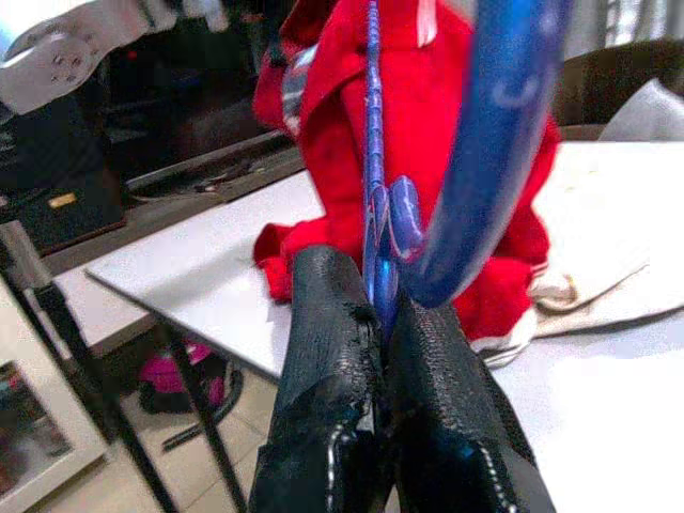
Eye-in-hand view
Of the pair the point at (395,450) and the point at (509,345), the one farther out is the point at (509,345).
The camera is separated from the point at (331,159) by 251 mm.
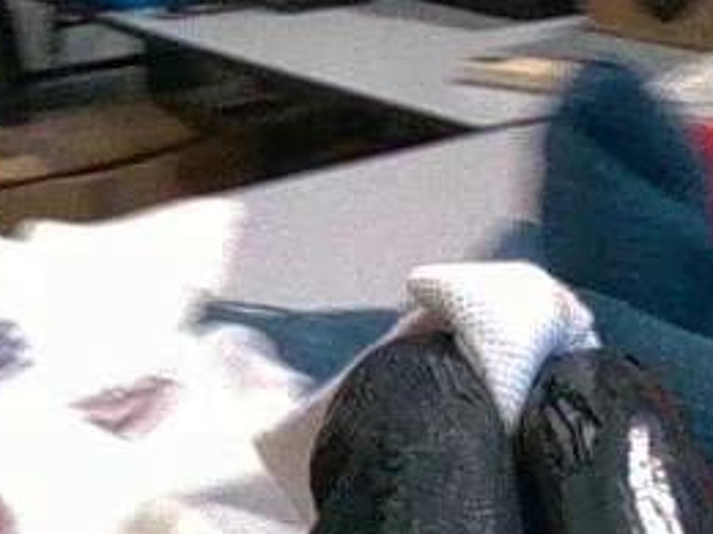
The camera is separated from the white cloth near (497,313) by 91 mm.
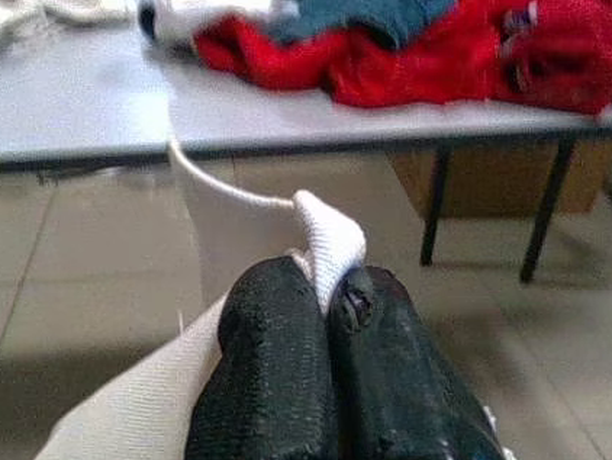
The camera is separated from the point at (419,96) by 470 mm.
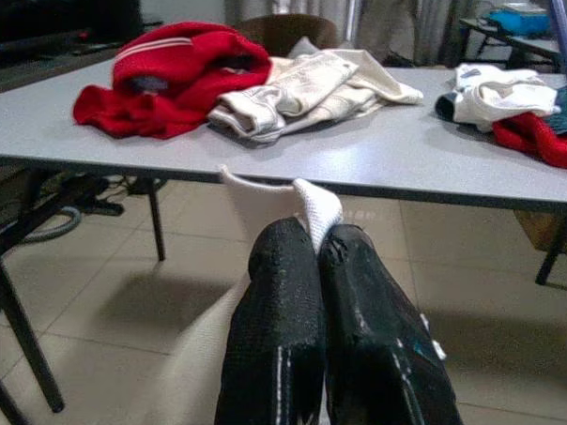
The camera is separated from the point at (459,113) by 554 mm.
